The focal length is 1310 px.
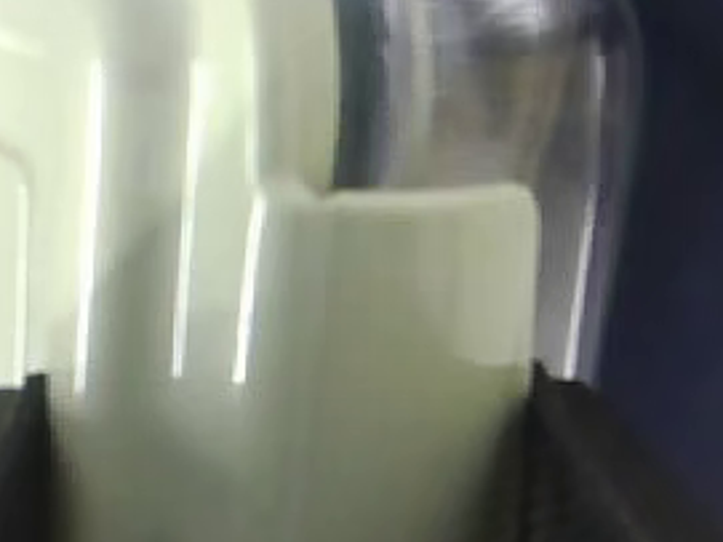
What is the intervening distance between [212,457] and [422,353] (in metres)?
0.017

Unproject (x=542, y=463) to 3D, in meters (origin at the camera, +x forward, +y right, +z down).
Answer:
(0.104, 0.014, 0.015)

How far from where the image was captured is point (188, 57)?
94mm

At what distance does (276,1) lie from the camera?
9.1 cm

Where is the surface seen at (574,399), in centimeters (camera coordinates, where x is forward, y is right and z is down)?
(11.0, 1.7, 1.0)

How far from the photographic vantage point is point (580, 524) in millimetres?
95

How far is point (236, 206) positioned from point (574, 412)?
0.034 m

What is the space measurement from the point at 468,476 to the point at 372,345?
15 mm

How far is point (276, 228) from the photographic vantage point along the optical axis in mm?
91

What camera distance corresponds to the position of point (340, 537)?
3.80 inches

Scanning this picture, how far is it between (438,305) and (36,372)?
3.7cm

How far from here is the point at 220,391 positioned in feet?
0.311

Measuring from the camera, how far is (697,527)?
9.2 centimetres

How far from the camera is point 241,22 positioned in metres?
0.091

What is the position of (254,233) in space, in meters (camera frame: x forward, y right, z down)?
(0.092, -0.008, -0.003)

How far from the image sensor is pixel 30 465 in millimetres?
102
